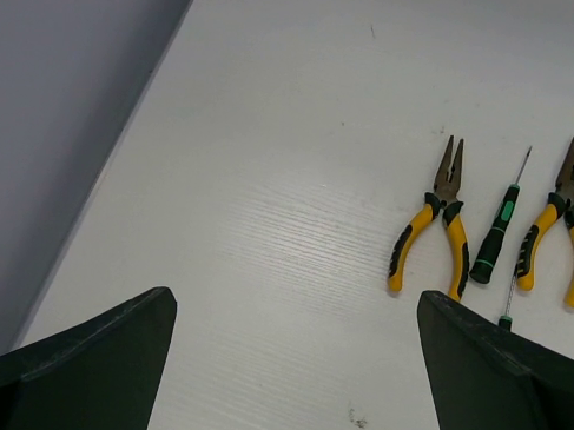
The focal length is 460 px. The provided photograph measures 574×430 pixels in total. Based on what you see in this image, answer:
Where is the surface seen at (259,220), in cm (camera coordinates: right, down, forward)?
(-2.4, 0.6, 41.5)

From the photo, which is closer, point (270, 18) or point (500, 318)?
point (500, 318)

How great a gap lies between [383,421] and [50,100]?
1.262ft

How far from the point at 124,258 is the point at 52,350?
1.086 ft

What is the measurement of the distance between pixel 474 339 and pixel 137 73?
0.491 m

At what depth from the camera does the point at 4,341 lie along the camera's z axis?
425 mm

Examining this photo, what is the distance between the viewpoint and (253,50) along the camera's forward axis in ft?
1.591

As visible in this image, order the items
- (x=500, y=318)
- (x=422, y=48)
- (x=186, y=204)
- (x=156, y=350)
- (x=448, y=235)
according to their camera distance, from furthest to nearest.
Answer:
1. (x=422, y=48)
2. (x=186, y=204)
3. (x=448, y=235)
4. (x=500, y=318)
5. (x=156, y=350)

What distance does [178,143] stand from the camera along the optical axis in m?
0.449

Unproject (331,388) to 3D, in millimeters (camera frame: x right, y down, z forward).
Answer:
(36, 139, 360)

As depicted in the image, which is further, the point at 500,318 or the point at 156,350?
the point at 500,318

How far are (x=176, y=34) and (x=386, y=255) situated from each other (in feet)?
1.048

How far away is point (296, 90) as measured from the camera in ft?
1.522

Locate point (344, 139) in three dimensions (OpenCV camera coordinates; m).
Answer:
(0.055, -0.071, 0.441)

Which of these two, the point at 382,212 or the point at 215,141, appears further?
the point at 215,141

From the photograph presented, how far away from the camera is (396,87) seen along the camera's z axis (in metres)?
0.459

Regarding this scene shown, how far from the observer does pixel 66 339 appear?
0.099 metres

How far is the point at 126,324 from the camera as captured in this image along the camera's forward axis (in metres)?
0.115

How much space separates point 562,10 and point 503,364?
1.755 ft

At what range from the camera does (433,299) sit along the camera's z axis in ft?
0.431

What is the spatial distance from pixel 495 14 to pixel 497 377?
1.652 feet

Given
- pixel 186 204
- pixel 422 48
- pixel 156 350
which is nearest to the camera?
pixel 156 350

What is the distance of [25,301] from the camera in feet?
1.434
